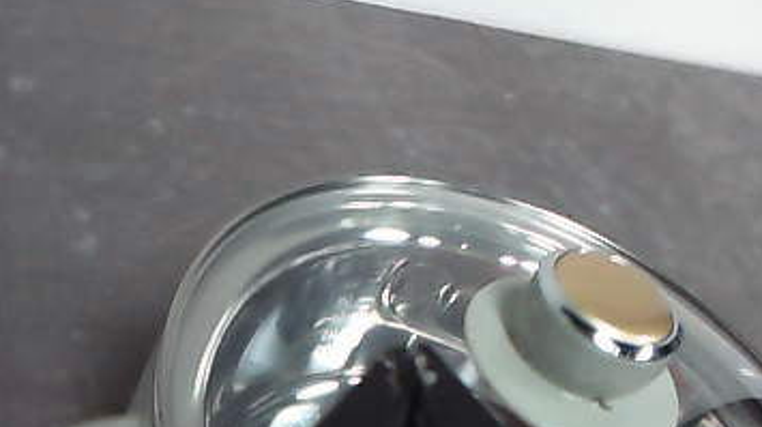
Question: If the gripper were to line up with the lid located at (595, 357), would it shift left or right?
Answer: My answer: right.

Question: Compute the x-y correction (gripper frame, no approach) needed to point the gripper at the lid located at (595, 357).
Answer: Go 5.1 cm right and 6.7 cm down.

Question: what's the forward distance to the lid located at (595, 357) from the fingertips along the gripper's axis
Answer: Approx. 11.8 cm.

